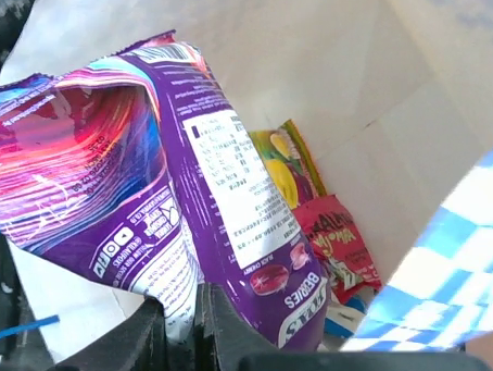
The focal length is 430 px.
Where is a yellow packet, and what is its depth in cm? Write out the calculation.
Position in the image: (289, 164)
Opposite edges: (273, 130), (308, 201)
Apparent span = sqrt((308 - 273)^2 + (201 - 130)^2) = 79 px
Real span ≈ 7.7 cm
Distance from the camera = focal length * real span / apparent span = 430 * 7.7 / 79 = 41.9 cm
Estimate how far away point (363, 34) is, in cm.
36.3
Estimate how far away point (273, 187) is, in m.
0.178
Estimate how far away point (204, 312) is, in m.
0.112
